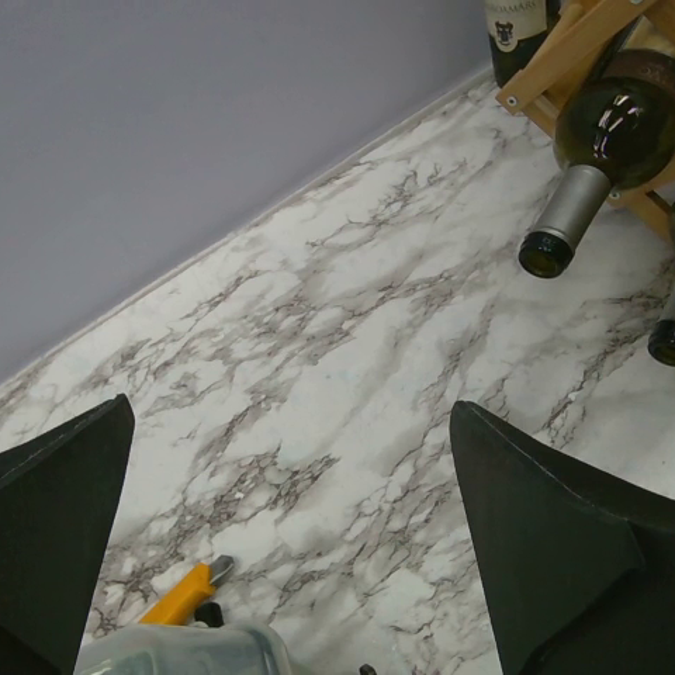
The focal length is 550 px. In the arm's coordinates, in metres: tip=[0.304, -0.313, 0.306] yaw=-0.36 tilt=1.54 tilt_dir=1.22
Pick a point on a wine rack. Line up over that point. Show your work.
Wine rack: at (537, 92)
Going straight down, the gripper lands at: (441, 625)
Gap right in the picture: about 0.131 m
Gap up in the picture: about 0.284 m
Picture right, in the arm's axes = (cos(yaw), sin(yaw)) = (cos(-0.36), sin(-0.36)) = (0.936, -0.352)
Picture up, in the arm's axes = (-sin(yaw), cos(yaw)) = (0.352, 0.936)
Move = gap right * picture right + gap up * picture up = 0.131 * (0.936, -0.352) + 0.284 * (0.352, 0.936) = (0.223, 0.220) m
Goal = tip + move = (0.304, -0.313) + (0.223, 0.220) = (0.527, -0.093) m
Distance to move = sqrt(0.223^2 + 0.220^2) = 0.313 m
Lined up before moving (within 0.02 m)? 0.313 >= 0.02, so no
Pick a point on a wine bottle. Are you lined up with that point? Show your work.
Wine bottle: at (622, 127)
Going straight down, the gripper lands at: (441, 625)
Gap right in the picture: about 0.163 m
Gap up in the picture: about 0.222 m
Picture right, in the arm's axes = (cos(yaw), sin(yaw)) = (cos(-0.36), sin(-0.36)) = (0.936, -0.352)
Picture up, in the arm's axes = (-sin(yaw), cos(yaw)) = (0.352, 0.936)
Move = gap right * picture right + gap up * picture up = 0.163 * (0.936, -0.352) + 0.222 * (0.352, 0.936) = (0.231, 0.150) m
Goal = tip + move = (0.304, -0.313) + (0.231, 0.150) = (0.535, -0.163) m
Distance to move = sqrt(0.231^2 + 0.150^2) = 0.275 m
Lined up (within 0.02 m)? 0.275 >= 0.02, so no
